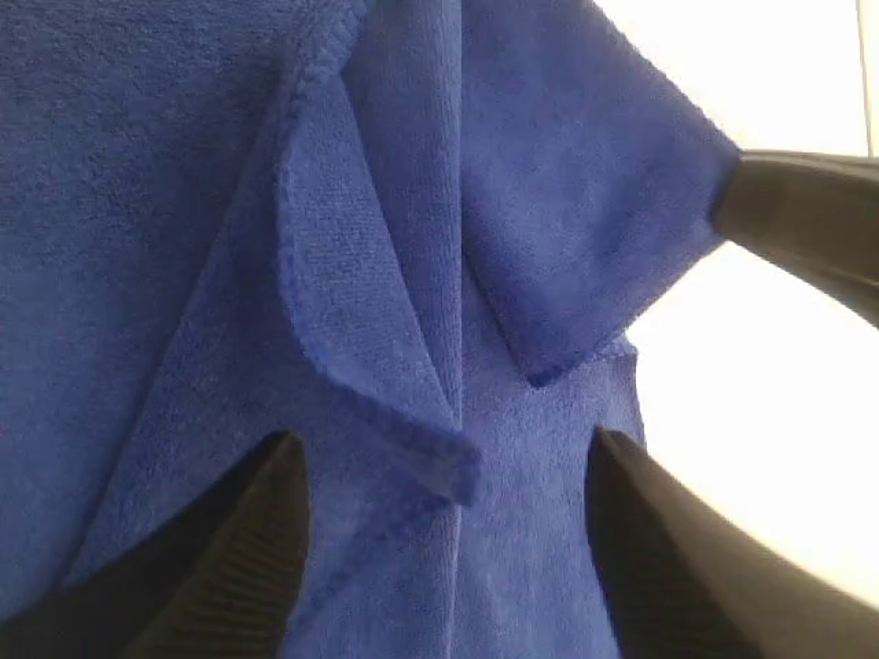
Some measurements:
- fingertip-to-cloth at pixel (377, 229) lateral offset: left 1.7 centimeters
- gripper approach offset of the cloth at pixel (377, 229): 6.4 centimeters
